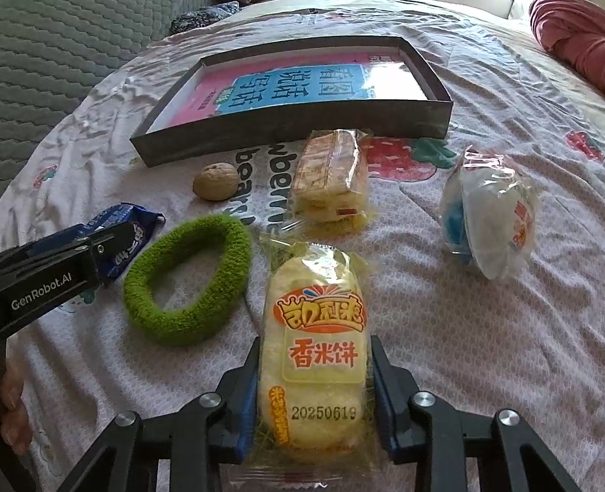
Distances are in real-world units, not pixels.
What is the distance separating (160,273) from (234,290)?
2.20 inches

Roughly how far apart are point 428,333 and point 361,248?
0.186 ft

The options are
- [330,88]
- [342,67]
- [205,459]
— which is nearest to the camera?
[205,459]

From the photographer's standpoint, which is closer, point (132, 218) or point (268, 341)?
point (268, 341)

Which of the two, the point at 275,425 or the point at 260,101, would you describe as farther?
the point at 260,101

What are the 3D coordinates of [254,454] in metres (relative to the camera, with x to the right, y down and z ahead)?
(-0.017, 0.069, 0.078)

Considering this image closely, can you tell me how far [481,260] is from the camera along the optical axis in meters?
0.106

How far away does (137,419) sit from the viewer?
6.1 centimetres

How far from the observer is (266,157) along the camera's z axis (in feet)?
0.757

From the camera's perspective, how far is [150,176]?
24.6 centimetres

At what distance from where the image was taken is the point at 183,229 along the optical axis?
0.527 ft

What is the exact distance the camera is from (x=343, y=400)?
8.1 centimetres

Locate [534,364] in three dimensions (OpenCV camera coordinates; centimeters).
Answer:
(10.9, 5.4, 9.5)

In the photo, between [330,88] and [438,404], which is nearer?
[438,404]

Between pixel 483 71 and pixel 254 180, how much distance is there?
36.8 centimetres

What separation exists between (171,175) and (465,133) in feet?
0.874

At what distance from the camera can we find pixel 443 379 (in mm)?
103

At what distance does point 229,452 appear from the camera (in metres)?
0.059

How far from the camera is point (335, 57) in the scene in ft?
1.128

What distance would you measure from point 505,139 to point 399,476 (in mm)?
269

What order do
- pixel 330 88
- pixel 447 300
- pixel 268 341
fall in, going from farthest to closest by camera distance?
pixel 330 88 > pixel 447 300 > pixel 268 341

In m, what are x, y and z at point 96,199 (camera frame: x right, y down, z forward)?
(-0.208, -0.051, 0.236)

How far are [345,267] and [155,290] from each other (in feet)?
0.365
